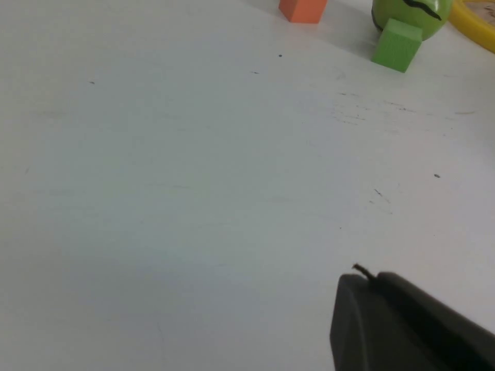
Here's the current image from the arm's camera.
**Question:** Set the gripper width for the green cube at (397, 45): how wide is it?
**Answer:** ~3.9 centimetres

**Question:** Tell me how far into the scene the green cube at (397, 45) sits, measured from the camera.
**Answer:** ~45.9 centimetres

